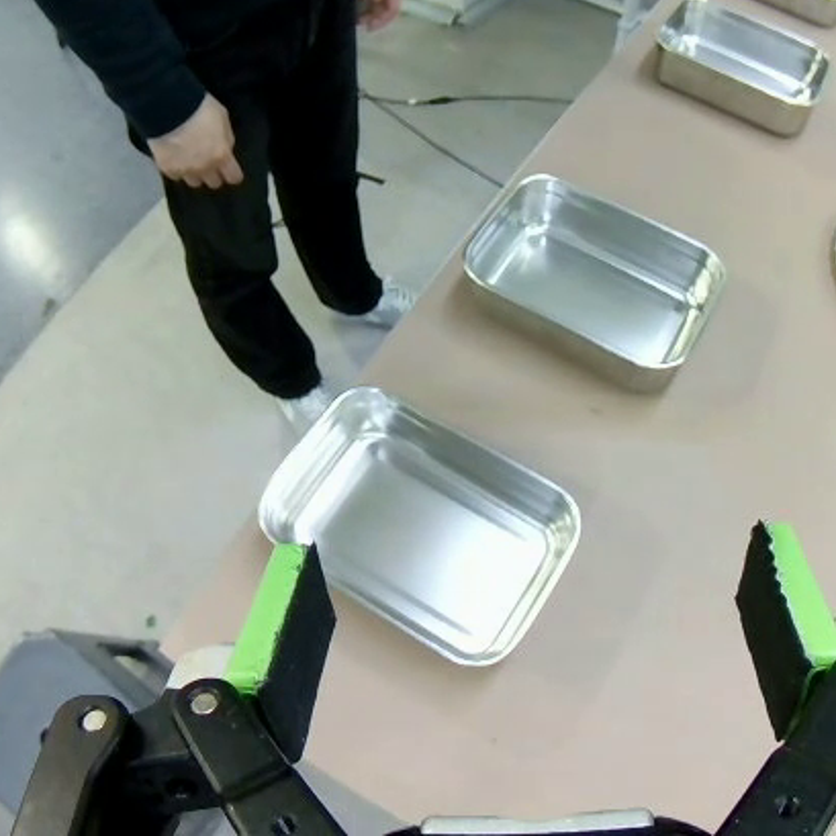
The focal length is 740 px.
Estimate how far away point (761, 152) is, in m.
0.703
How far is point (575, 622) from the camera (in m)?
0.472
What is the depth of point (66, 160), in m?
1.919
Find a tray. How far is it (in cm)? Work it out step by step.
Location: (442, 534)
Opposite edges: (367, 606), (469, 440)
Span in pixels = √((469 - 367)² + (606 - 440)²) = 195 px
Actual span ≈ 13.0 cm
Distance = focal length × actual span / span in pixels = 740 × 13.0 / 195 = 49.3 cm
